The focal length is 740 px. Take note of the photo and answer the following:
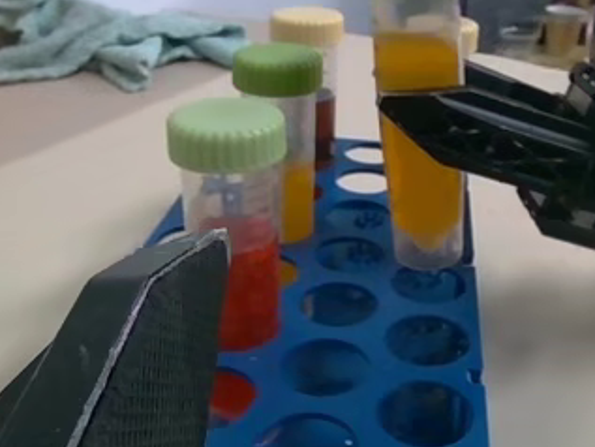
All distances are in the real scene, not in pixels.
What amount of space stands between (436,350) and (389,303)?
0.076 ft

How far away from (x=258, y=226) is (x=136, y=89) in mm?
443

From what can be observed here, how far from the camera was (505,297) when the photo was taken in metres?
0.340

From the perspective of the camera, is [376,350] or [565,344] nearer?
[376,350]

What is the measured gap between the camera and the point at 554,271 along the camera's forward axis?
0.359 metres

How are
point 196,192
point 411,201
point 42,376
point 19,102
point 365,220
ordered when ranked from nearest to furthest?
point 42,376 → point 196,192 → point 411,201 → point 365,220 → point 19,102

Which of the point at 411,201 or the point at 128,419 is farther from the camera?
the point at 411,201

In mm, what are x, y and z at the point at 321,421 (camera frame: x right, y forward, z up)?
(7, 213, -56)

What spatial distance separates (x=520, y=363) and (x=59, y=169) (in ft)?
1.050

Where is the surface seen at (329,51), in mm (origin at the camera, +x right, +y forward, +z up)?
(15, 339, 80)

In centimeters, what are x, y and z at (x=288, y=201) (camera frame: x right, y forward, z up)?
(-0.4, 29.6, 0.9)

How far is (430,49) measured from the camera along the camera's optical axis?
9.54 inches

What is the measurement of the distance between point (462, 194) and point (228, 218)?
10.2cm

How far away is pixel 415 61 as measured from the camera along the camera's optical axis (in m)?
0.245

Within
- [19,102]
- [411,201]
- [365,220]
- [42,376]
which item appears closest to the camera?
[42,376]

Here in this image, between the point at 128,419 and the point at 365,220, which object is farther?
the point at 365,220

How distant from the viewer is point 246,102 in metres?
0.229

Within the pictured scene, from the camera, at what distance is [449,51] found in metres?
0.244

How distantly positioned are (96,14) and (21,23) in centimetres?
6.8

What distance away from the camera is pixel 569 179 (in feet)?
0.839

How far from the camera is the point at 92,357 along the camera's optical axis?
69mm

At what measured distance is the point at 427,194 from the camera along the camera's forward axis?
27.3 cm

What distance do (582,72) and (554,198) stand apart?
0.056m
